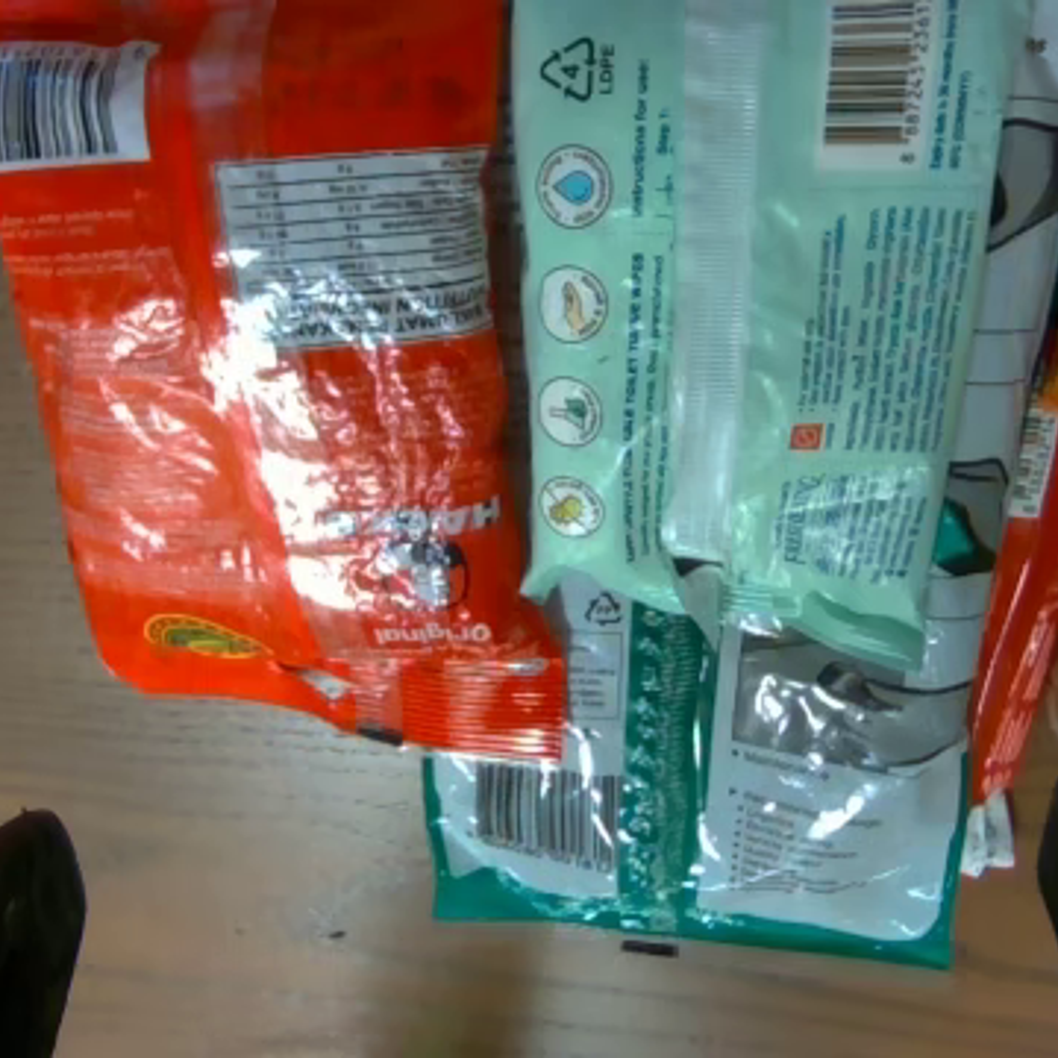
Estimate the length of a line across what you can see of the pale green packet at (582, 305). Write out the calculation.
True size ~ 2.5 cm
Edges: (524, 305), (671, 305)
Apparent size = 671 - 524 = 147 px
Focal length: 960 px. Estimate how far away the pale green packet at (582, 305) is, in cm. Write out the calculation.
Depth = focal length * true size / apparent size = 960 * 2.5 / 147 = 16.3 cm
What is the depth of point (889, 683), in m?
0.194
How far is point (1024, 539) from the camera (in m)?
0.188
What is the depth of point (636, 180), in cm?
15.1
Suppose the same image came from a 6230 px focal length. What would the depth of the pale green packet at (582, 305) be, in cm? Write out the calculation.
Depth = focal length * true size / apparent size = 6230 * 2.5 / 147 = 106.0 cm
